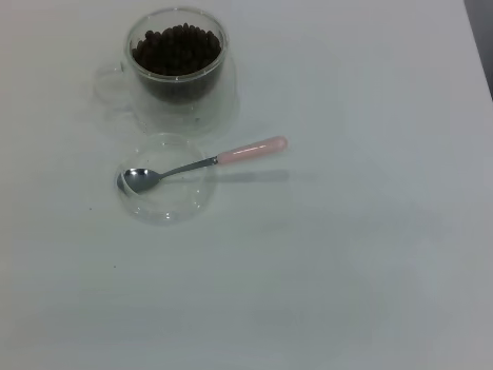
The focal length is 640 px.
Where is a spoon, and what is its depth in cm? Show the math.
Location: (140, 179)
Endpoints: (126, 182), (285, 147)
Apparent span = √((285 - 126)² + (182 - 147)²) = 163 px
True span ≈ 14.3 cm
Depth = focal length × true span / apparent span = 640 × 14.3 / 163 = 56.1 cm
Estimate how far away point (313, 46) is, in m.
0.64
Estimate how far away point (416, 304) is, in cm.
50.1
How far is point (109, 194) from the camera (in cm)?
56.1
